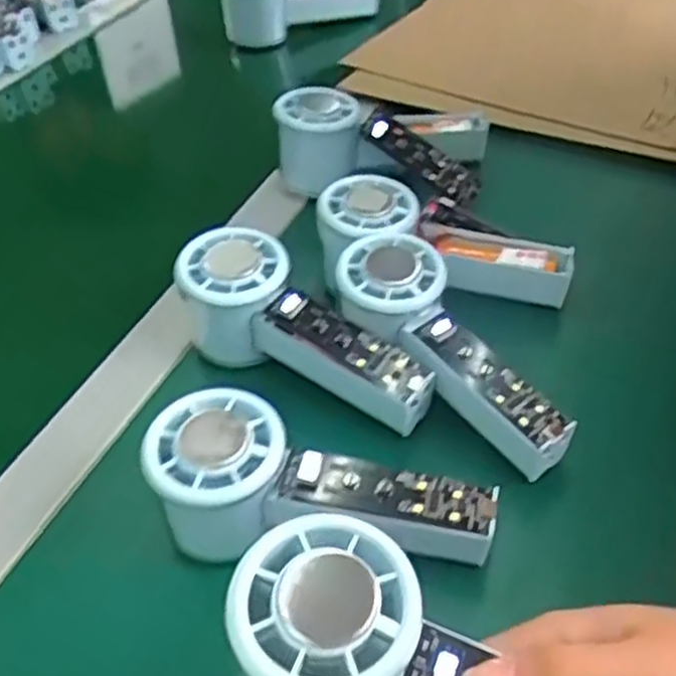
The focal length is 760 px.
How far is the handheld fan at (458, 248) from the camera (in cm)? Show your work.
Opposite edges: (317, 232), (575, 250)
True size: about 15.4 cm
Size in the image = sqrt((575 - 317)^2 + (250 - 232)^2) = 259 px
Distance from the camera = focal length * true size / size in the image = 760 * 15.4 / 259 = 45.2 cm
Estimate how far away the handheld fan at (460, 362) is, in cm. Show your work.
Opposite edges: (348, 246), (570, 444)
True size: about 15.2 cm
Size in the image = sqrt((570 - 348)^2 + (444 - 246)^2) = 297 px
Distance from the camera = focal length * true size / size in the image = 760 * 15.2 / 297 = 38.9 cm
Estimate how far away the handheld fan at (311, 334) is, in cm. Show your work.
Opposite edges: (187, 244), (410, 435)
True size: about 15.6 cm
Size in the image = sqrt((410 - 187)^2 + (435 - 244)^2) = 294 px
Distance from the camera = focal length * true size / size in the image = 760 * 15.6 / 294 = 40.3 cm
